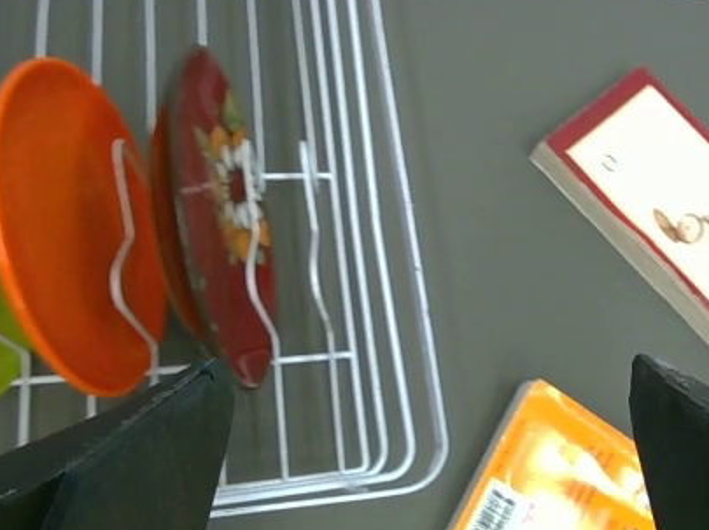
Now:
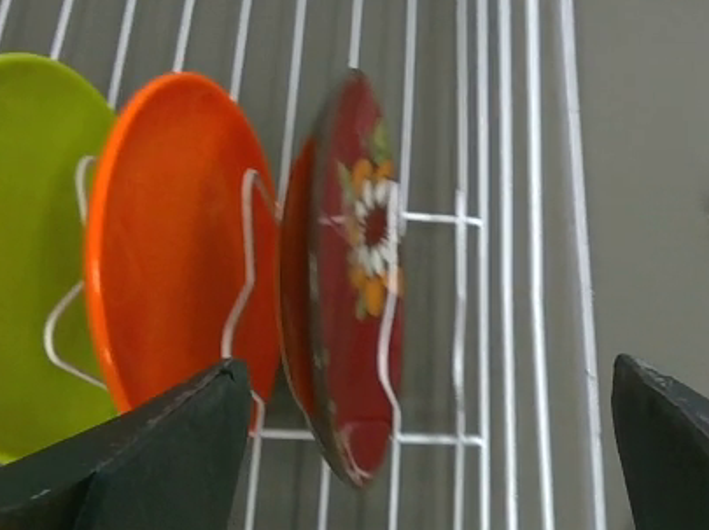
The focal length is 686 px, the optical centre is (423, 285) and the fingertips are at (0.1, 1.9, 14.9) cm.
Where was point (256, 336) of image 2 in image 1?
[142, 283]
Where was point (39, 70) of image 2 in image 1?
out of view
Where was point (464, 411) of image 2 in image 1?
[333, 332]
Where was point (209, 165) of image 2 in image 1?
[79, 138]
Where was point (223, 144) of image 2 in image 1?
[90, 119]
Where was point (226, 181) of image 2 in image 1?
[97, 150]
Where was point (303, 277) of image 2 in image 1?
[174, 224]
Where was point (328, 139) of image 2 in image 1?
[181, 108]
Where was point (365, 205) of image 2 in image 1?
[225, 166]
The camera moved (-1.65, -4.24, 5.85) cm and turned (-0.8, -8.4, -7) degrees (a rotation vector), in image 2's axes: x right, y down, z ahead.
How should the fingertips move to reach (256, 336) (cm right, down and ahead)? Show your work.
Match in image 1: (142, 283)
Lens distortion: small
Corrected for the turn = (142, 283) rotated by (0.8, 8.4, 7) degrees = (256, 247)
Disparity in y = 247 - 336 = -89 px
Pixels from centre = 247 - 285 = -38 px
Depth = (focal length × move down - pixels from centre × move ahead) / disparity = (686 × (-4.24) - (-38) × 5.85) / (-89) = (-2908.64 - (-222.3)) / (-89) = -2686.34 / (-89) = 30.2 cm
Right of the camera = (x - centre x) × depth / focal length = (256 - 423) × 30.2 / 686 = -7.4 cm
Down from the camera = (y - centre y) × depth / focal length = (336 - 285) × 30.2 / 686 = 2.2 cm
Offset = (right, down, depth) - fingertips = (-7.4, 2.2, 30.2) - (0.1, 1.9, 14.9) = (-7.5, 0.3, 15.3) cm
Would the fingertips close on that exact spot? no
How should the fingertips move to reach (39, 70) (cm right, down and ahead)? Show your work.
Match in image 1: out of view, so can't triangulate
Depth by eye ≈ 24.6 cm
Right of the camera ≈ -14.0 cm
Down from the camera ≈ -7.8 cm
Offset = (right, down, depth) - fingertips = (-14.0, -7.8, 24.6) - (0.1, 1.9, 14.9) = (-14.1, -9.7, 9.7) cm
Would the fingertips close on that exact spot? no
